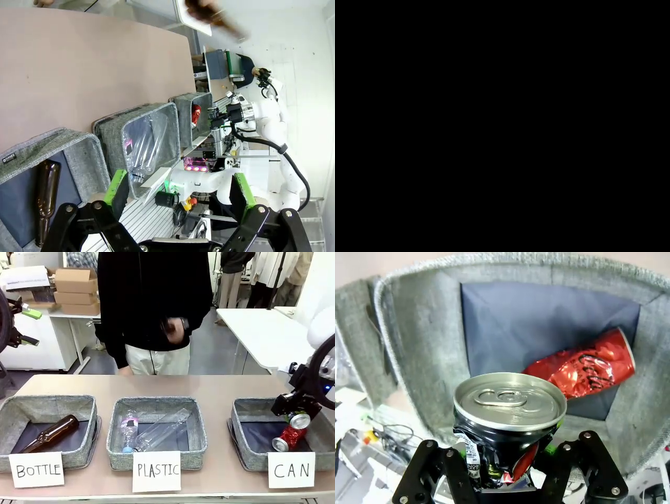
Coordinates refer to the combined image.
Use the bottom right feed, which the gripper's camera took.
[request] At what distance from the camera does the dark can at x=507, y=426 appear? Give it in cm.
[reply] Around 10.3 cm.
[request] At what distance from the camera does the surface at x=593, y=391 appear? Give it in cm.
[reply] Around 18.6 cm.
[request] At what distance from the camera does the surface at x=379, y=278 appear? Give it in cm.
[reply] Around 23.3 cm.
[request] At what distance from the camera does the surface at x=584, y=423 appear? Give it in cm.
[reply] Around 24.9 cm.
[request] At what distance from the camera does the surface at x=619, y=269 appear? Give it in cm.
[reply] Around 7.6 cm.
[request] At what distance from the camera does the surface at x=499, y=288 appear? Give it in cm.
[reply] Around 19.7 cm.
